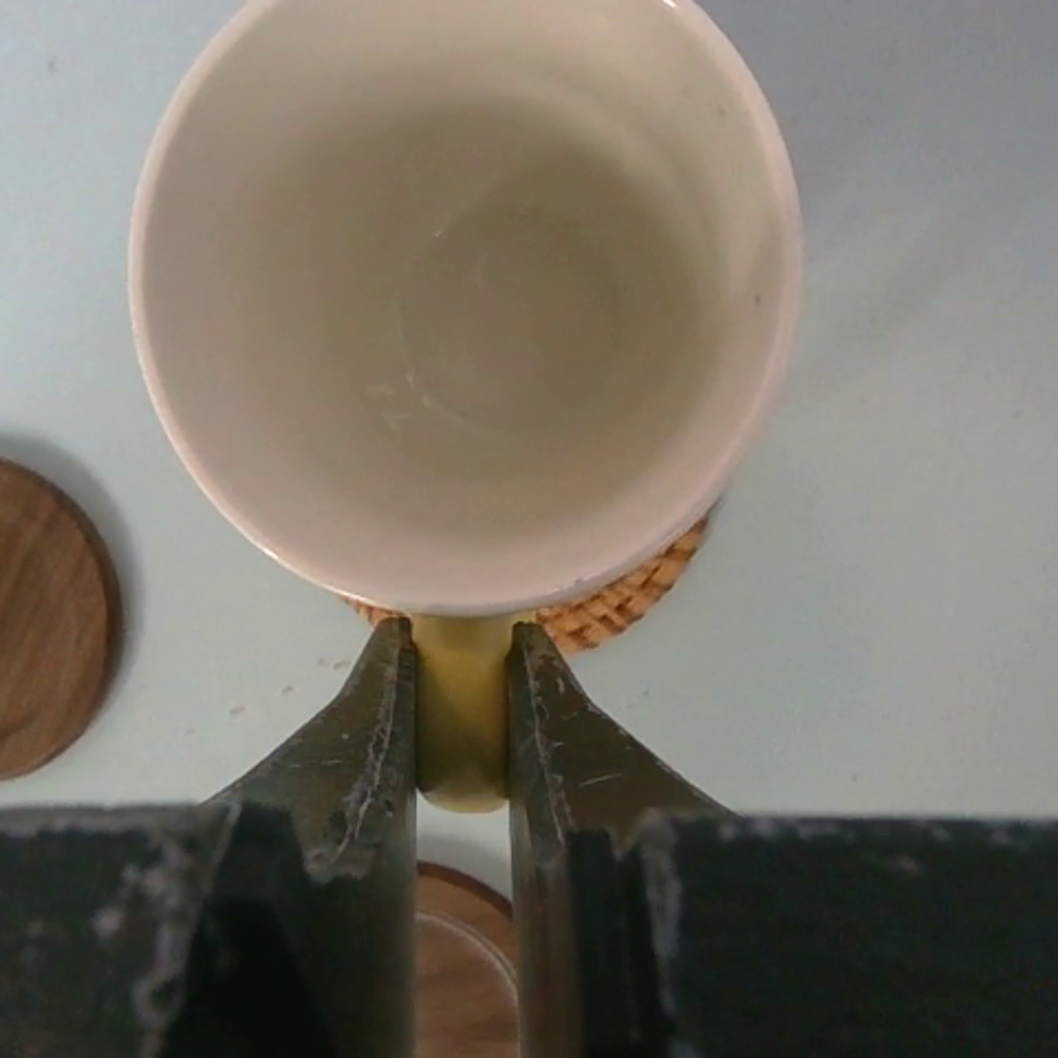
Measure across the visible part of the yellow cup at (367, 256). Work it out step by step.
Actual size ≈ 7.9 cm
Opposite edges: (169, 111), (707, 505)
Size in the image = √((707 − 169)² + (505 − 111)²) = 667 px
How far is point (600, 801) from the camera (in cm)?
7.8
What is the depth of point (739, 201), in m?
0.115
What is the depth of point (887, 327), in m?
0.226
